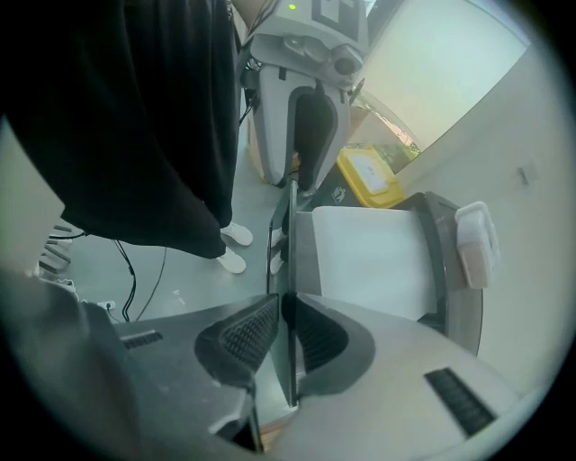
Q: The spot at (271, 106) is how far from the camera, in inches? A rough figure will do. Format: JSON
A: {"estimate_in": 3}
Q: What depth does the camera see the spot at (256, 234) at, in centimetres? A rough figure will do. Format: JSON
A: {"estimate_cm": 92}
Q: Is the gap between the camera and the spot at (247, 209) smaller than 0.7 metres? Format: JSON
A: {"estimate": false}
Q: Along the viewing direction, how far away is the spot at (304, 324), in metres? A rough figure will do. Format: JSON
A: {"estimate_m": 0.09}
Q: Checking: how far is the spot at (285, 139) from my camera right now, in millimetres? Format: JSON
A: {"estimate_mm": 94}
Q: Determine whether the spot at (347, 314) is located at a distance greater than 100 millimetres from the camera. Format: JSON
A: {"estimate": false}
